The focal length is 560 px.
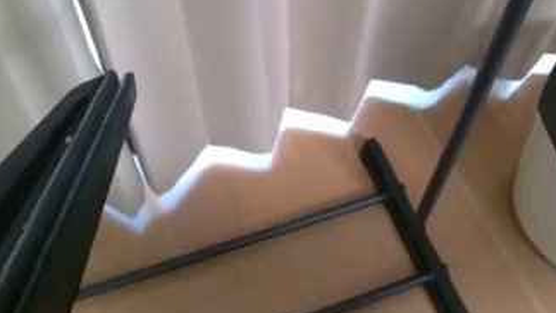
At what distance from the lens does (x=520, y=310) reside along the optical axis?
95.8 centimetres

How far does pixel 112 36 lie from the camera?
720mm

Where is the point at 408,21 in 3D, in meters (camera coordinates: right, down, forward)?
(0.232, -0.242, 0.985)

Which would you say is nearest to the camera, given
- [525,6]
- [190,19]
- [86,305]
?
[525,6]

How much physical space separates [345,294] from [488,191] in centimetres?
34.8

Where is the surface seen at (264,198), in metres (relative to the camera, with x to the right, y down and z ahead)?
(-0.026, 0.076, 1.080)

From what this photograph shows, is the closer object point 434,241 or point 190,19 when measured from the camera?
point 190,19

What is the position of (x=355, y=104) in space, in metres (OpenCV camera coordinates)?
(0.148, -0.103, 1.077)

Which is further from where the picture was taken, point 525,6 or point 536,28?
point 536,28

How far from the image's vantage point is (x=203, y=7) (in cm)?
78.0

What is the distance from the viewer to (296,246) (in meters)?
1.026

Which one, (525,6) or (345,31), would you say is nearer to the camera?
(525,6)

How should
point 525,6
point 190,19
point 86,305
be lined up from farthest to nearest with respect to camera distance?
point 86,305, point 190,19, point 525,6

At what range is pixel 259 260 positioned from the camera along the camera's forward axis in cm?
101.3

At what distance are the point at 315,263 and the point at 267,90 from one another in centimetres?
31.7

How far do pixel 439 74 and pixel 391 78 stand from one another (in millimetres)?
98

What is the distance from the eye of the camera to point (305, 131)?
1.161 meters

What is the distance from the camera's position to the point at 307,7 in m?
0.882

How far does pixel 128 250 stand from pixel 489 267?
638 mm

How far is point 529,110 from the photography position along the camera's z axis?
118.7 cm

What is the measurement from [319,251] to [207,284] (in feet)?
0.662

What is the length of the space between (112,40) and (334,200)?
529 mm

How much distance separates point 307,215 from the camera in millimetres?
1045
